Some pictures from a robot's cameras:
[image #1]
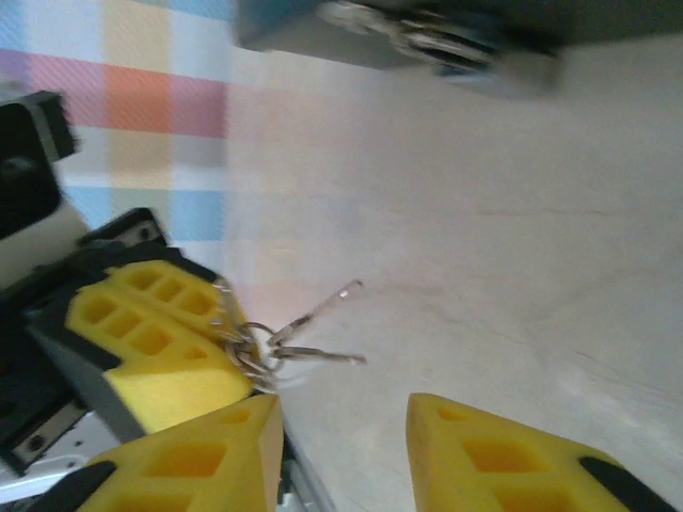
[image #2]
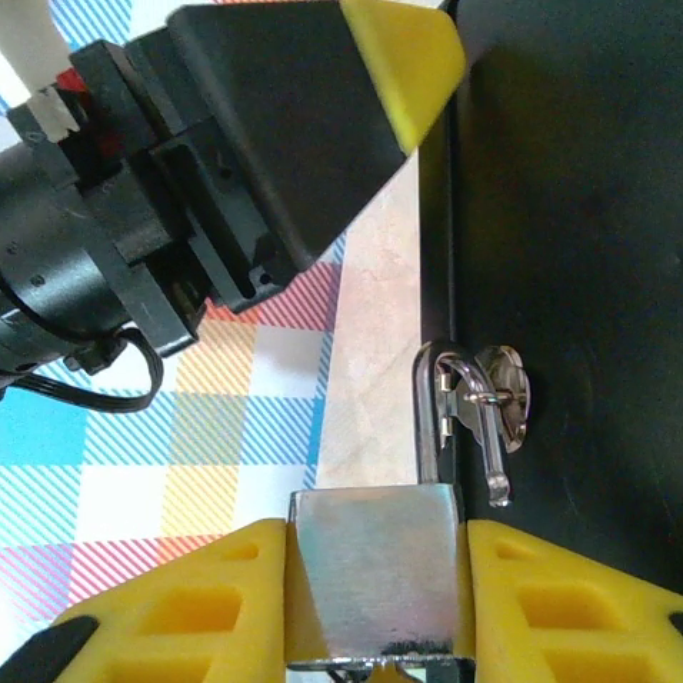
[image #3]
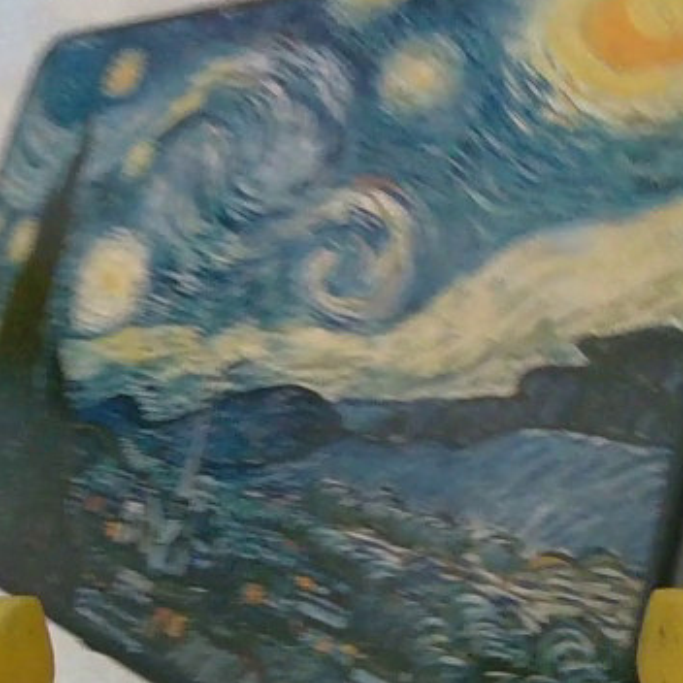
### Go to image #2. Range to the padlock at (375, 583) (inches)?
3.0 inches

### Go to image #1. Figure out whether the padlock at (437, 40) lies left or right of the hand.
Right

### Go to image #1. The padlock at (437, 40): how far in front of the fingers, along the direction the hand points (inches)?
3.0 inches

